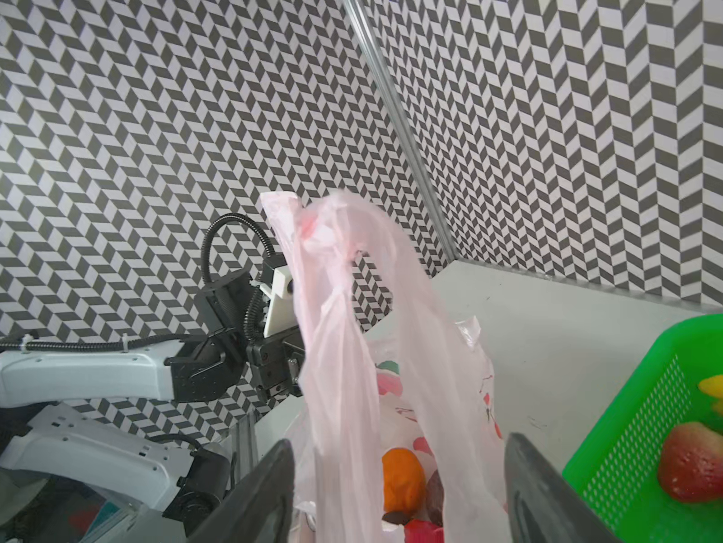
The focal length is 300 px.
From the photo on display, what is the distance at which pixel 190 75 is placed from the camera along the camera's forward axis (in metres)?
0.65

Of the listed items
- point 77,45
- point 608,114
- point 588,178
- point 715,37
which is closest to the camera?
point 715,37

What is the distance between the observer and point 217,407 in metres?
0.78

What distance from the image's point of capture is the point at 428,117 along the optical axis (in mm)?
737

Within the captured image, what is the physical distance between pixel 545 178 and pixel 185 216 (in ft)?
2.43

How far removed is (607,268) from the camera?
0.52m

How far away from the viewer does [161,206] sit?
2.216ft

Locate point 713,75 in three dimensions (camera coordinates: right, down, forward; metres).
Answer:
(0.383, -0.202, 0.306)

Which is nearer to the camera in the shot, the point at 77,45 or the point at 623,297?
the point at 623,297

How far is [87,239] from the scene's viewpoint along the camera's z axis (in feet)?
2.11

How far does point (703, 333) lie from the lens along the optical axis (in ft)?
0.96

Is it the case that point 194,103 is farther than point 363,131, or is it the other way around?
point 363,131

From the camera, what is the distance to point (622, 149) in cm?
41.5

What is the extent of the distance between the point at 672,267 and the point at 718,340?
0.19 m

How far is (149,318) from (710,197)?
98.8cm

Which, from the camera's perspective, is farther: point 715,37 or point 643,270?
point 643,270

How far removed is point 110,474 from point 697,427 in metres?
0.68

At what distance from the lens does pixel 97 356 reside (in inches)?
15.13

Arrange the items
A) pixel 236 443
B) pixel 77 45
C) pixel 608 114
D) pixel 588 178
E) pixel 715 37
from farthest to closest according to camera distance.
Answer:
pixel 236 443, pixel 77 45, pixel 588 178, pixel 608 114, pixel 715 37

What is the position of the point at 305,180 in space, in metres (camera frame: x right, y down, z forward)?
(-0.133, -0.209, 0.769)

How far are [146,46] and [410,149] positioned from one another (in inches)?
23.11

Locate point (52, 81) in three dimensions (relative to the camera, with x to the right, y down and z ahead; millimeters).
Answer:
(-537, -309, 587)

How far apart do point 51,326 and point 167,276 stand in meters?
0.21
